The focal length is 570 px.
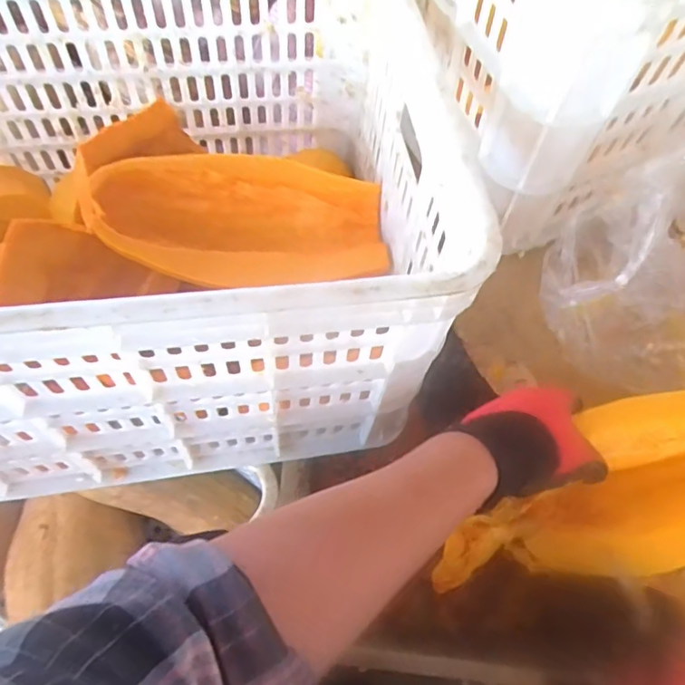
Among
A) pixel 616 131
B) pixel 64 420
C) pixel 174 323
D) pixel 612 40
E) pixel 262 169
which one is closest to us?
pixel 174 323

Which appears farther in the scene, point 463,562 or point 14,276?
point 463,562

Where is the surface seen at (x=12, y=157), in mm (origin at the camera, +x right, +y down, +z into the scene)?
(-341, -191, 584)

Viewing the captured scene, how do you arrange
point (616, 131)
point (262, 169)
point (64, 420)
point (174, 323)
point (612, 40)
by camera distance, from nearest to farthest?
1. point (174, 323)
2. point (612, 40)
3. point (64, 420)
4. point (616, 131)
5. point (262, 169)

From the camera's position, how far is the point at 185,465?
0.522 meters

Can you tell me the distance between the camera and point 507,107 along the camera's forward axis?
42.6cm

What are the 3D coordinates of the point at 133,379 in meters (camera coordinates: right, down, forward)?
(-0.132, 0.023, 0.358)

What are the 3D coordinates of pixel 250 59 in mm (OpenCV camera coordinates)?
(-87, -268, 535)

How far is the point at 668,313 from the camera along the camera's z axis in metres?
0.524

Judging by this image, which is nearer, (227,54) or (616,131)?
(616,131)

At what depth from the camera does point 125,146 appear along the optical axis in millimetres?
519

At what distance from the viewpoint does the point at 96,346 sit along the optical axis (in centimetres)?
31.3

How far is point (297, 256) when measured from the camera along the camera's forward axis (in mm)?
478

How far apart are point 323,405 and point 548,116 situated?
0.274 m

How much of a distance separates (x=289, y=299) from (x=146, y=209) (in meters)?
0.269

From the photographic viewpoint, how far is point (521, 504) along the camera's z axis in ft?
1.385

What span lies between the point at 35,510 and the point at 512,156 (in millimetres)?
654

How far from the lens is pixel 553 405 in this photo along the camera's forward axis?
1.360 feet

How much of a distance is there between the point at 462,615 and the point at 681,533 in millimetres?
362

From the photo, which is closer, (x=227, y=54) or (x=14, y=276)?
(x=14, y=276)

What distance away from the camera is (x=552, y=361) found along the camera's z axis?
516 millimetres

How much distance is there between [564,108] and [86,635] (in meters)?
0.414

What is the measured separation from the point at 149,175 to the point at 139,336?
9.33 inches
